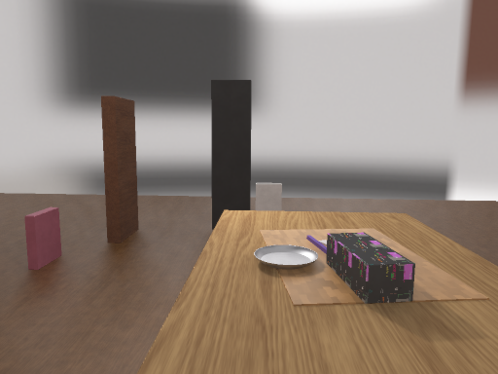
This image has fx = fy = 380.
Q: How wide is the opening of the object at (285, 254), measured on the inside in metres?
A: 0.131 meters
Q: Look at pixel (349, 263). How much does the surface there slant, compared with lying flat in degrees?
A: 90 deg
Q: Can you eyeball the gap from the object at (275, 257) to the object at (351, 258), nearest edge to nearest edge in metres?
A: 0.017 meters
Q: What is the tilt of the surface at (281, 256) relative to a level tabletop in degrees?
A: 1 deg
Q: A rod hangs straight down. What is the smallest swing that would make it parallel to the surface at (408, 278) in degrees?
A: 0 deg
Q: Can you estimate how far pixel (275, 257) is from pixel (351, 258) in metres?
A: 0.200 meters
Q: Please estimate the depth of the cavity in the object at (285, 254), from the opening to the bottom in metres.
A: 0.012 meters
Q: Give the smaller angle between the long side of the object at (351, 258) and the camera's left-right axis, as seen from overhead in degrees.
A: 83 deg
